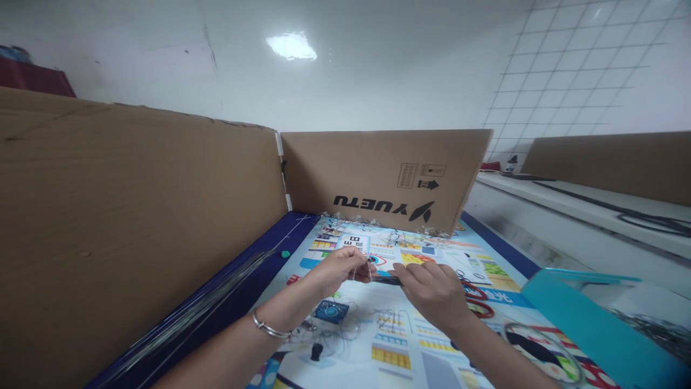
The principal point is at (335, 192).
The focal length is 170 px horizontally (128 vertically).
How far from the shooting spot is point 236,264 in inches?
17.71

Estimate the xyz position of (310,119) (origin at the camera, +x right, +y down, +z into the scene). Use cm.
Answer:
(-16.2, -63.2, 110.6)

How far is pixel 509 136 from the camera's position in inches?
38.06

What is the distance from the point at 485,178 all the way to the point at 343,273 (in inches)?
39.19

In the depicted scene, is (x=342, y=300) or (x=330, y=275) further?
(x=342, y=300)

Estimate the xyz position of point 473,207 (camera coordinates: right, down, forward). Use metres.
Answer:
(0.754, 0.105, 0.927)

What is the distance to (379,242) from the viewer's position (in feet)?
1.838

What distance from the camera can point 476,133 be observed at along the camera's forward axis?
0.445 m

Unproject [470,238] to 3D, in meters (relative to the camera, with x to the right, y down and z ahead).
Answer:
(0.475, 0.214, 0.598)

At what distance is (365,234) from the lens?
23.91 inches

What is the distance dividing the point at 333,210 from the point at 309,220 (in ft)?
0.387

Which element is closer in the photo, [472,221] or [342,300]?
[342,300]

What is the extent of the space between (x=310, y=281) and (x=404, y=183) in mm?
469

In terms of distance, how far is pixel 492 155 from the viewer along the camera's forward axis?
3.391 ft

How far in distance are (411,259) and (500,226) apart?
59.1cm

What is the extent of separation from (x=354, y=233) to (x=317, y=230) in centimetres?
13.3

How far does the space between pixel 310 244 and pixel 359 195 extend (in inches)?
11.47

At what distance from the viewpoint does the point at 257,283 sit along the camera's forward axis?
0.400 metres

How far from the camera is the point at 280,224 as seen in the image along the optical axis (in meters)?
0.684

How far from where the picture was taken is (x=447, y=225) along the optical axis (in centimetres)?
57.6

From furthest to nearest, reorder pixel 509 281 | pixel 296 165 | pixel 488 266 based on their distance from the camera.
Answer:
pixel 296 165, pixel 488 266, pixel 509 281

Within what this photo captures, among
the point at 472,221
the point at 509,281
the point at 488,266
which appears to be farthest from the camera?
the point at 472,221
